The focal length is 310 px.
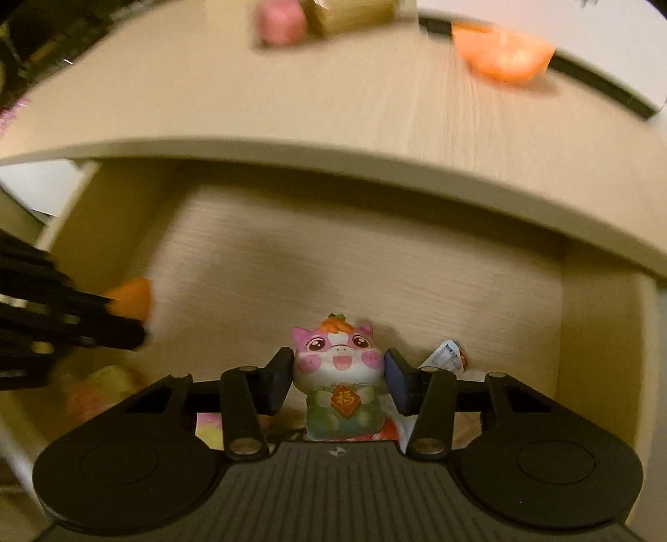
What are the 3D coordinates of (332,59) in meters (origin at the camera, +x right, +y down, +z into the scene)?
(-0.004, -0.137, 0.151)

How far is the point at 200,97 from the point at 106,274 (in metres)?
0.163

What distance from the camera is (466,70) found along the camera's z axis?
143mm

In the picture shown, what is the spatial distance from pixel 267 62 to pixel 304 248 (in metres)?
0.136

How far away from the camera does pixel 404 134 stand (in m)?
0.120

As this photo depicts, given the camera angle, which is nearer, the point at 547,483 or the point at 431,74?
the point at 547,483

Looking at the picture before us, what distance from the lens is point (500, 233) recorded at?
8.68 inches

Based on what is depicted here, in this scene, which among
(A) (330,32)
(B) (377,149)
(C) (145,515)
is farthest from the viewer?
(A) (330,32)

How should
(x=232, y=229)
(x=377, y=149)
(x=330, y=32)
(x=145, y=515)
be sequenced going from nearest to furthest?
(x=145, y=515) < (x=377, y=149) < (x=330, y=32) < (x=232, y=229)

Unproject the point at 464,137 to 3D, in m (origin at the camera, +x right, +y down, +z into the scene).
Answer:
(0.056, -0.066, 0.117)

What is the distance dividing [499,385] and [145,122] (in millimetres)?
228

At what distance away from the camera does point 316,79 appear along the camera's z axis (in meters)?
0.142

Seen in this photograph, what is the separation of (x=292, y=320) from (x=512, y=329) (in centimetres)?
15.3

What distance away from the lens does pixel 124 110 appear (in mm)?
163

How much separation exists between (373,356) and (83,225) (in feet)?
0.744

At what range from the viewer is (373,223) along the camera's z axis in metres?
0.229

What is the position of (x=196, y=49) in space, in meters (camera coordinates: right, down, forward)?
(-0.123, -0.206, 0.189)

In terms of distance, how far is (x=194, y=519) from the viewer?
3.2 cm

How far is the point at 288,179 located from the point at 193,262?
0.104m

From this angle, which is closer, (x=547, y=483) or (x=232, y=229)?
(x=547, y=483)

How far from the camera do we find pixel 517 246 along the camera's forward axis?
0.215 m

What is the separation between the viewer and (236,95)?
0.144 m

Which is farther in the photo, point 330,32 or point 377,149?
point 330,32
